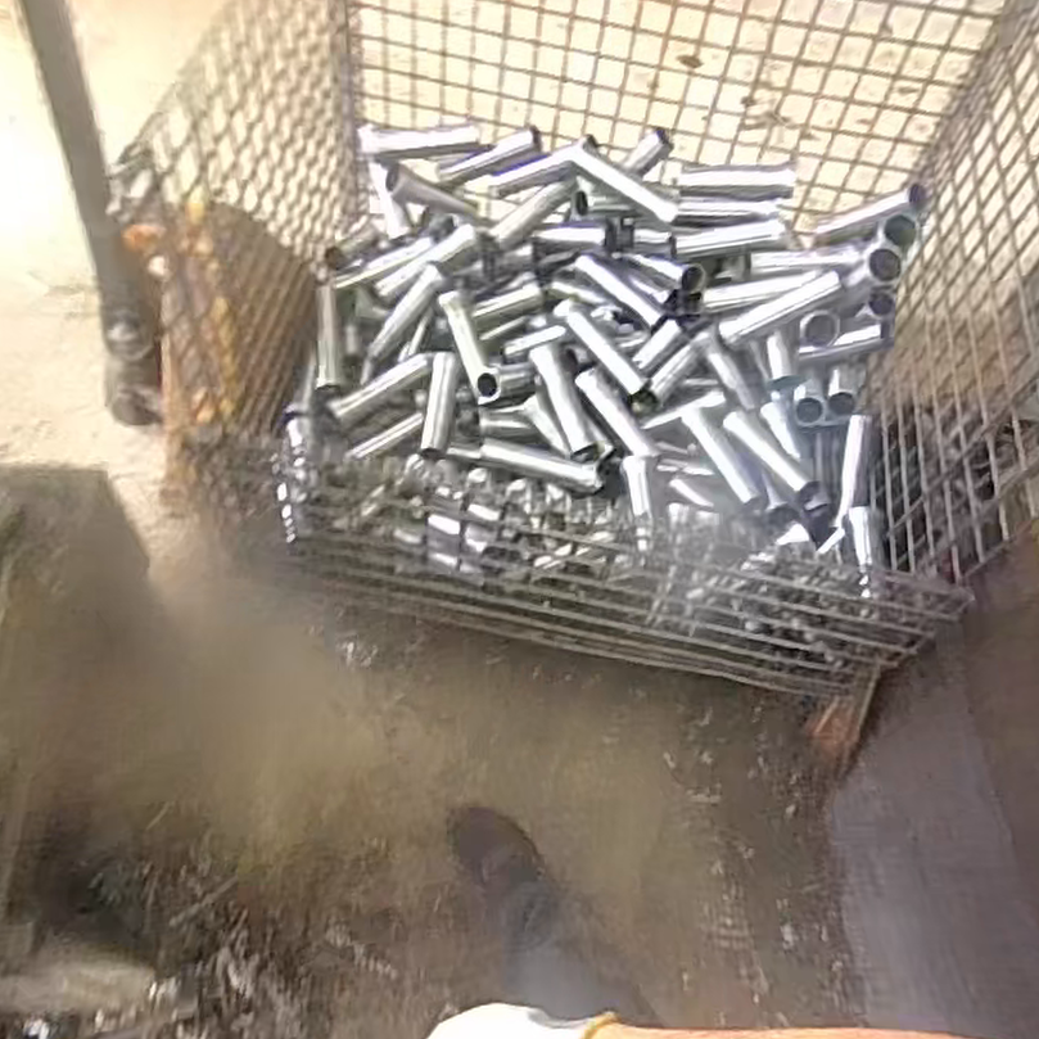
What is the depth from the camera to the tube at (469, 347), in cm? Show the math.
Edges: (446, 292), (494, 402)
Physical span parallel to the image plane ≈ 20.3 cm
Apparent span = √((494 − 446)² + (402 − 292)²) = 120 px
Focal length ≈ 880 px
Distance from the camera = focal length × physical span ÷ apparent span = 880 × 20.3 ÷ 120 = 148.9 cm
